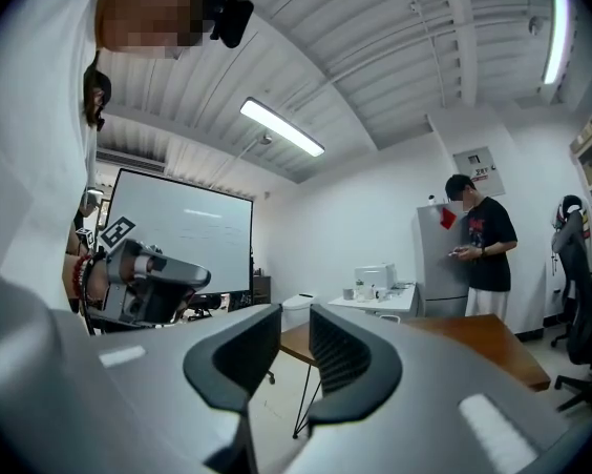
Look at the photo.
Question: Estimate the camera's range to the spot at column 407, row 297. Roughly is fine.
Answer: approximately 1.1 m

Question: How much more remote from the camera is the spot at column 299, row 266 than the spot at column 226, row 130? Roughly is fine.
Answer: approximately 1.2 m

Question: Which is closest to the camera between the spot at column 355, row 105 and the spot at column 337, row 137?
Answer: the spot at column 355, row 105

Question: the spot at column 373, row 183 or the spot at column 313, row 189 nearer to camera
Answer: the spot at column 373, row 183

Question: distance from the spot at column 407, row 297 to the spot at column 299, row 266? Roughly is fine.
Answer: approximately 2.2 m

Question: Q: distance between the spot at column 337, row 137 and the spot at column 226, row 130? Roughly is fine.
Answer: approximately 1.7 m

